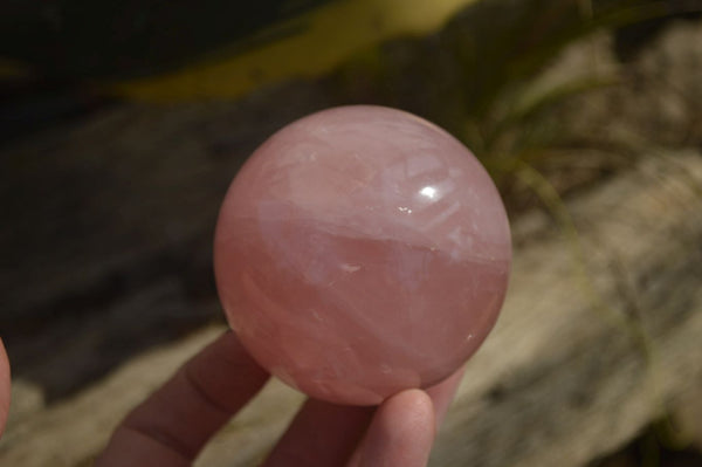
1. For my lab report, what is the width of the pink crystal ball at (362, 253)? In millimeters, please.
It measures about 65 mm.
